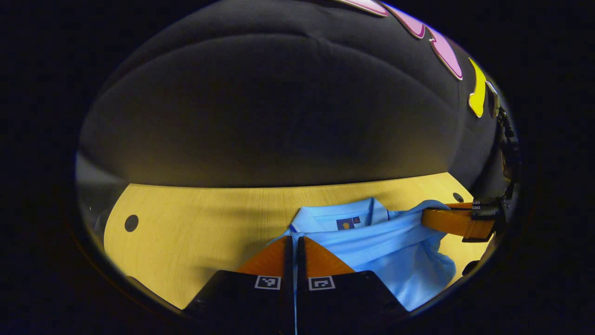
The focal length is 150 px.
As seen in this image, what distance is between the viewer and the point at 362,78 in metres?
0.105

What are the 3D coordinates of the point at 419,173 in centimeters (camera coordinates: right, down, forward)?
(33.9, 1.2, 30.3)

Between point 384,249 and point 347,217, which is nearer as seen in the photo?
point 384,249

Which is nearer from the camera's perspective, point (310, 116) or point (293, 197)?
point (310, 116)

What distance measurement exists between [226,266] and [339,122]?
0.244 metres

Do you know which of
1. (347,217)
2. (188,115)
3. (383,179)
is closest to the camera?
(188,115)

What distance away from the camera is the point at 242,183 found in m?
0.236

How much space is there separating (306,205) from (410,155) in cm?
22.9

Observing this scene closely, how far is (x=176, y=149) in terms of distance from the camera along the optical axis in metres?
0.151

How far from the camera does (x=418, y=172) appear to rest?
0.977ft

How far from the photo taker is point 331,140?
178mm

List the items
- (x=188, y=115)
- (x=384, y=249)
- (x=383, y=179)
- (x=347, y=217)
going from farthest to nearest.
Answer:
1. (x=383, y=179)
2. (x=347, y=217)
3. (x=384, y=249)
4. (x=188, y=115)

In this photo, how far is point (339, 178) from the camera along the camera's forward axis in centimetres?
26.2

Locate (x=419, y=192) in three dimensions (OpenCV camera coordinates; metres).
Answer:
(0.302, 0.064, 0.265)

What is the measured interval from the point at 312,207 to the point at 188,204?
0.703 feet

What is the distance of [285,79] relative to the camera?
0.104 m

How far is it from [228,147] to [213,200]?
4.56 inches

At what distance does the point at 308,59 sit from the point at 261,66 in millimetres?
39

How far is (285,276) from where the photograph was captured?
0.224 ft

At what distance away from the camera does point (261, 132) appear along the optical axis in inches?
6.11

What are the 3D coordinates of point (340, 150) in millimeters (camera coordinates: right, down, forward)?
(61, -30, 197)

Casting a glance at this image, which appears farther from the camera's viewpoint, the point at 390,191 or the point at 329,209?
the point at 390,191

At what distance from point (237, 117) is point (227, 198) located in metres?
0.156
